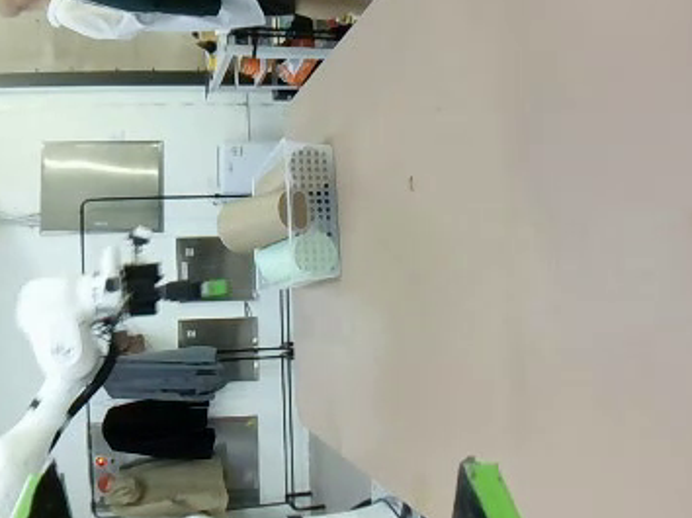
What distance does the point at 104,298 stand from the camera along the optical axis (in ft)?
3.52

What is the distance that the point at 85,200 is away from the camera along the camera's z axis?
4045 millimetres

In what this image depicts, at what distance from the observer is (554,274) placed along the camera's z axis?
504mm

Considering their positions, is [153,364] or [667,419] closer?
[667,419]

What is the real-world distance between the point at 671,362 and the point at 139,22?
2205 mm

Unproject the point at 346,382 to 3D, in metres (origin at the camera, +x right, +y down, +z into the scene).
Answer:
(0.003, 0.172, 0.988)

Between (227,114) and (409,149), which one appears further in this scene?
(227,114)

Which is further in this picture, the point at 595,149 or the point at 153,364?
the point at 153,364

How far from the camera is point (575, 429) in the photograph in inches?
18.74

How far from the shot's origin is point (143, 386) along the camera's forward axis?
4038mm

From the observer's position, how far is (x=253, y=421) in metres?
4.34

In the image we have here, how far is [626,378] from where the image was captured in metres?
0.42

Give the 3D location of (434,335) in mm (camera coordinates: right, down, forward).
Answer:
(90, 76, 706)

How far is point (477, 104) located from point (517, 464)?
0.30m

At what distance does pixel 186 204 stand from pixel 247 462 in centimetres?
166.0

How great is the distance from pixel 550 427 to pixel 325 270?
53.8 centimetres

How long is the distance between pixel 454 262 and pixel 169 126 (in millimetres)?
3847

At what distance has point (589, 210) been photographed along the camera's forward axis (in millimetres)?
460

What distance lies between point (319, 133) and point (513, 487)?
694mm

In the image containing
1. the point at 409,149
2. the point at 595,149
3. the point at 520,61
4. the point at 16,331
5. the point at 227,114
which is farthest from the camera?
the point at 227,114

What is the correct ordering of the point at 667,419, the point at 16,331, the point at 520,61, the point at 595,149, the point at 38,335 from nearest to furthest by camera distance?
the point at 667,419 < the point at 595,149 < the point at 520,61 < the point at 38,335 < the point at 16,331

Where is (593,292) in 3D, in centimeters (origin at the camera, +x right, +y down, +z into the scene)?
(16.7, 2.2, 45.9)

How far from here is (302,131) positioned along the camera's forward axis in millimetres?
1200
